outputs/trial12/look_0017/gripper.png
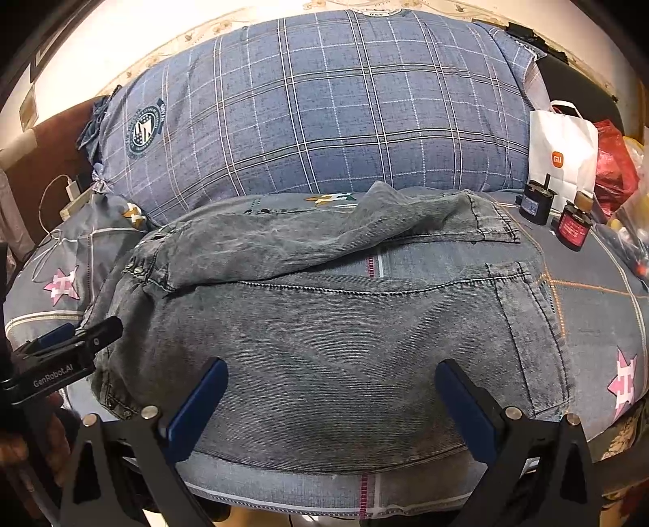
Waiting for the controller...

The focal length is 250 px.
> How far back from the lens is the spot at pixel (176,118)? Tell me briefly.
About 15.7 in.
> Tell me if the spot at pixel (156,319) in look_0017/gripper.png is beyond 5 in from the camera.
yes
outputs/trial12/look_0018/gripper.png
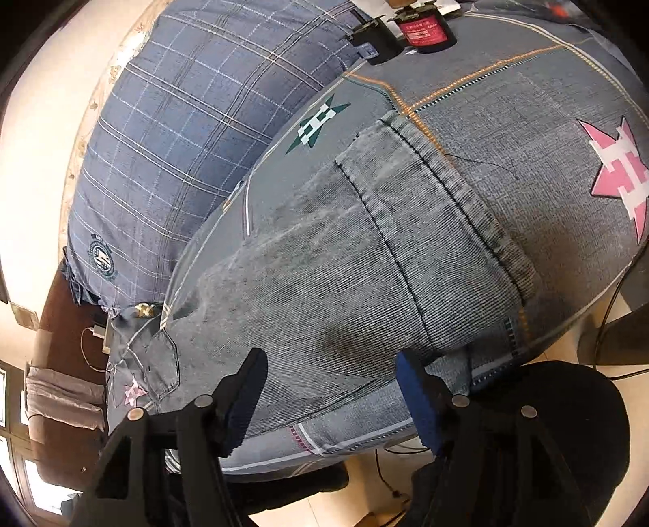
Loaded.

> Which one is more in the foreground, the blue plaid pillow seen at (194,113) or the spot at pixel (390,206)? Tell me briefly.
The spot at pixel (390,206) sits closer.
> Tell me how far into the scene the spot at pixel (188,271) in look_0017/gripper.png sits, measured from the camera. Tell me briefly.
It's about 10.6 in away.
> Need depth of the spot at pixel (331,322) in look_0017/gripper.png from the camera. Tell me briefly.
Somewhere near 8.8 in.
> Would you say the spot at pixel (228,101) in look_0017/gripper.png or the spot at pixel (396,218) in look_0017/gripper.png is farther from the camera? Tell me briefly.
The spot at pixel (228,101) in look_0017/gripper.png is deeper.
